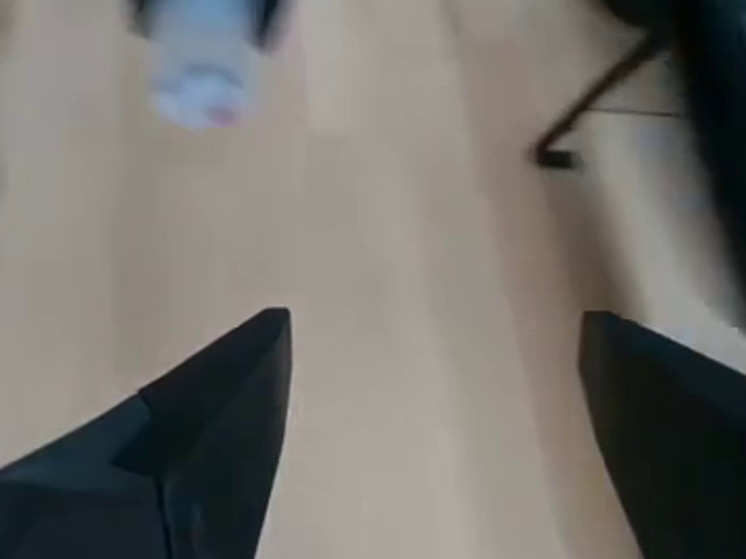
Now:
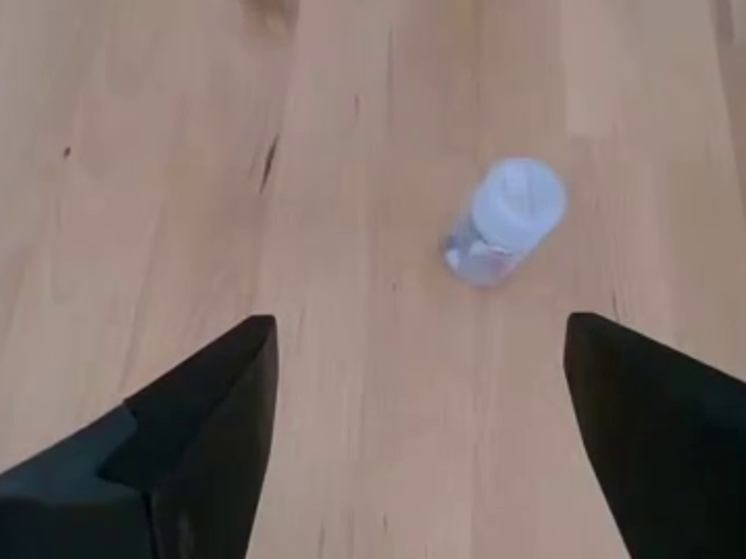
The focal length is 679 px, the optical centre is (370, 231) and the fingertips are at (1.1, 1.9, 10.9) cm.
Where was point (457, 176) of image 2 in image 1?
[205, 180]
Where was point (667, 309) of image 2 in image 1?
[422, 285]
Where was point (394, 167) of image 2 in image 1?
[141, 180]
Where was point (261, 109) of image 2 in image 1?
out of view
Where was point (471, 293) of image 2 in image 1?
[232, 285]
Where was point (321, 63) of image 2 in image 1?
[47, 78]
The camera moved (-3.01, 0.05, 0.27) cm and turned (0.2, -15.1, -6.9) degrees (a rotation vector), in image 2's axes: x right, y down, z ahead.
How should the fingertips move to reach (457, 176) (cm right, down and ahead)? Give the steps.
Match in image 1: (205, 180)
Lens distortion: small
Without the rotation = (205, 180) rotated by (-0.2, 15.1, 6.9) degrees = (394, 175)
Disparity in x = 394 - 457 = -63 px
Pixels from centre = 394 - 370 = 24 px
Depth = (focal length * move right - pixels from centre * move ahead) / disparity = (679 * (-3.01) - 24 * 0.27) / (-63) = (-2043.79 - 6.48) / (-63) = -2050.27 / (-63) = 32.5 cm
Right of the camera = (x - centre x) * depth / focal length = (457 - 370) * 32.5 / 679 = 4.2 cm
Down from the camera = (y - centre y) * depth / focal length = (176 - 231) * 32.5 / 679 = -2.6 cm
From the fingertips = (right, down, depth) - fingertips = (4.2, -2.6, 32.5) - (1.1, 1.9, 10.9) = (3.1, -4.5, 21.6) cm
Between the fingers? no
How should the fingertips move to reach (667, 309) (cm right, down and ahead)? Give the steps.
Match in image 1: (422, 285)
Lens distortion: small
Without the rotation = (422, 285) rotated by (-0.2, 15.1, 6.9) degrees = (602, 308)
Disparity in x = 602 - 667 = -65 px
Pixels from centre = 602 - 370 = 232 px
Depth = (focal length * move right - pixels from centre * move ahead) / disparity = (679 * (-3.01) - 232 * 0.27) / (-65) = (-2043.79 - 62.64) / (-65) = -2106.43 / (-65) = 32.4 cm
Right of the camera = (x - centre x) * depth / focal length = (667 - 370) * 32.4 / 679 = 14.2 cm
Down from the camera = (y - centre y) * depth / focal length = (309 - 231) * 32.4 / 679 = 3.7 cm
From the fingertips = (right, down, depth) - fingertips = (14.2, 3.7, 32.4) - (1.1, 1.9, 10.9) = (13.1, 1.8, 21.5) cm
Between the fingers? no
